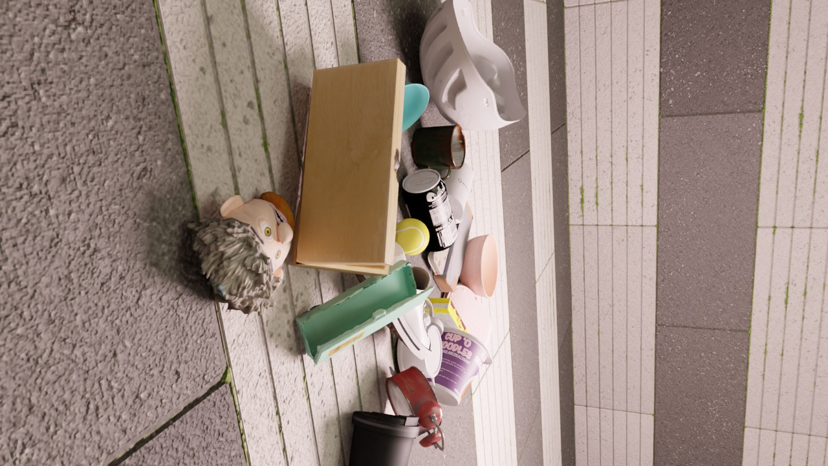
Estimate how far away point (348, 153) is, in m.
0.692
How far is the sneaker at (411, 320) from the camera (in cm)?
96.1
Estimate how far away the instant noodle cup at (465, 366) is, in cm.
120.6
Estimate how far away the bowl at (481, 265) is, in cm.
138.3
